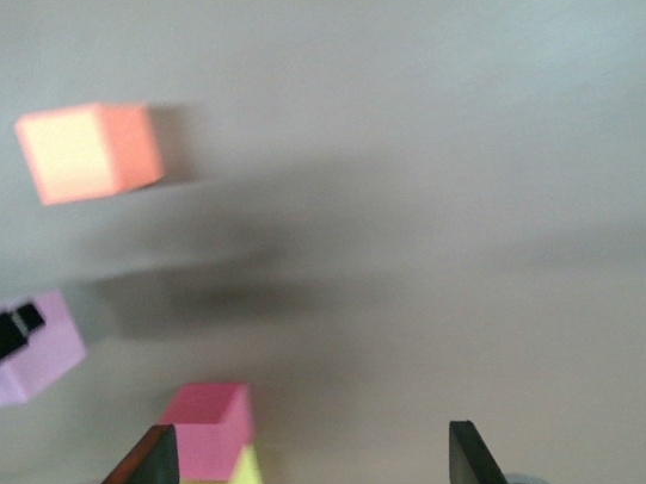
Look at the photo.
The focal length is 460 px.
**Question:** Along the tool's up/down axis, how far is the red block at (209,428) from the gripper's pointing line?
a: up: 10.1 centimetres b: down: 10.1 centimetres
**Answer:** b

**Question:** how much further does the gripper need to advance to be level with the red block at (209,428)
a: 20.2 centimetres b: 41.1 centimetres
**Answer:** a

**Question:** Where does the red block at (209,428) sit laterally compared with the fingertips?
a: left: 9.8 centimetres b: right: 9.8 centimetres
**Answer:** a

